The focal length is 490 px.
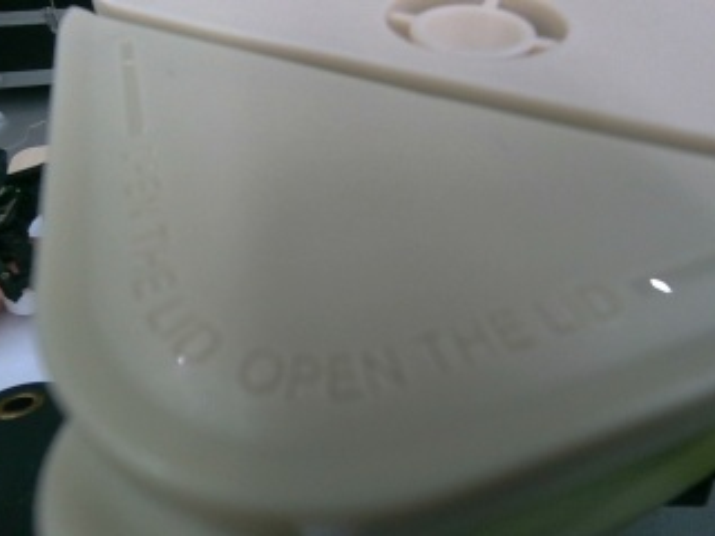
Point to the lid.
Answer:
(441, 244)

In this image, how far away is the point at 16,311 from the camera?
1.303 feet

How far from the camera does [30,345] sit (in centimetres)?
39.3

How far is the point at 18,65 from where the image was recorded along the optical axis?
5.054 ft

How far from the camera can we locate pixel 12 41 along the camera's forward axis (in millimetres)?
1484

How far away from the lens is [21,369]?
37.9 cm

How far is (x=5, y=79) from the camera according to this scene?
1.555 meters
